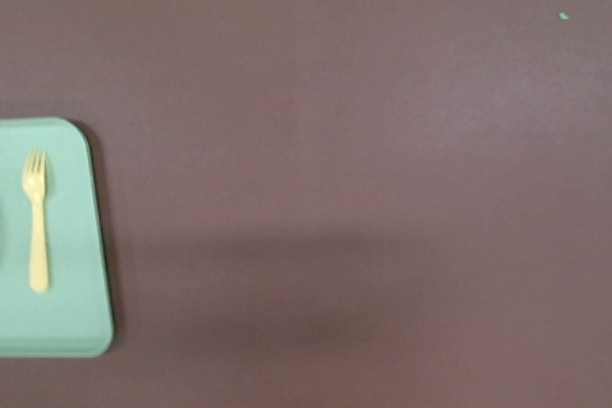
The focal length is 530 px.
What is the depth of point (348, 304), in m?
0.565
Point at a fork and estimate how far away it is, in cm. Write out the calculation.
Location: (35, 163)
Edges: (33, 151), (36, 292)
Apparent size = √((36 − 33)² + (292 − 151)²) = 141 px
Actual size ≈ 15.7 cm
Distance = focal length × actual size / apparent size = 530 × 15.7 / 141 = 59.0 cm
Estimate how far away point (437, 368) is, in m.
0.570
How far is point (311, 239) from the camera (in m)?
0.553
